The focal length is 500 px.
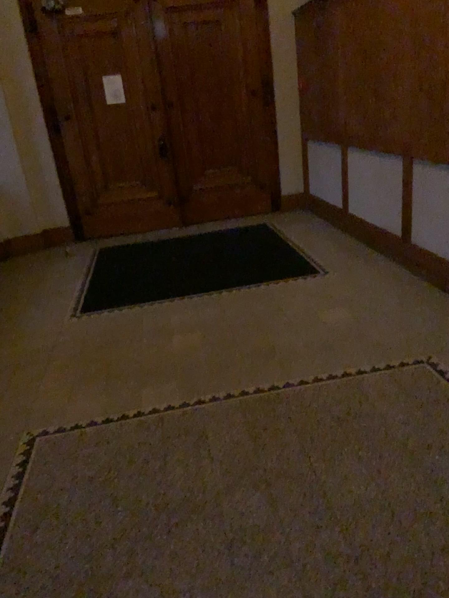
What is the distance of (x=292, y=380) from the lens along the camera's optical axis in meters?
2.66

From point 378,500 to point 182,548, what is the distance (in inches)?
28.9

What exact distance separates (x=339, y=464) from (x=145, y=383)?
1.23 m

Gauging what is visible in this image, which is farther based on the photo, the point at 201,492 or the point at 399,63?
the point at 399,63

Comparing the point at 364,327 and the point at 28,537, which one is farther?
the point at 364,327

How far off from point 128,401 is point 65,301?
1.84 m

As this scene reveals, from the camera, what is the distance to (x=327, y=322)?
325 cm

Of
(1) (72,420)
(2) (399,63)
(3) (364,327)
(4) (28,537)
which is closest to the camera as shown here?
(4) (28,537)

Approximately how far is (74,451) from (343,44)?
4096 millimetres

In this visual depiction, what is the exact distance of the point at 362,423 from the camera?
2262 millimetres

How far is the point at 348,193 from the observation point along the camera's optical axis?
492 centimetres

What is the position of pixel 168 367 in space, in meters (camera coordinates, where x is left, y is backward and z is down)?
(0.33, -2.97, 0.44)

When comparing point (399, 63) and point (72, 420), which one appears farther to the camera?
point (399, 63)

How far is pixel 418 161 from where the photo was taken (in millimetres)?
3633

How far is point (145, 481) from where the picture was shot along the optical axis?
2.08m

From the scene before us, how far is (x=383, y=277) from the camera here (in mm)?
3877

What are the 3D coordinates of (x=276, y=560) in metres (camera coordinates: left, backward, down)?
(-0.17, -1.65, 0.89)

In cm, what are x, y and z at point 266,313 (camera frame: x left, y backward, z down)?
(-30, -350, 14)

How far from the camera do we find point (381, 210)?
4.32 m

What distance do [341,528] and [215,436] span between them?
730mm

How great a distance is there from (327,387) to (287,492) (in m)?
0.75

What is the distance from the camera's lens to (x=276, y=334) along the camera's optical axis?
318 centimetres

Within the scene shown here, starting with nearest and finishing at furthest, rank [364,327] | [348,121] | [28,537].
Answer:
[28,537] → [364,327] → [348,121]
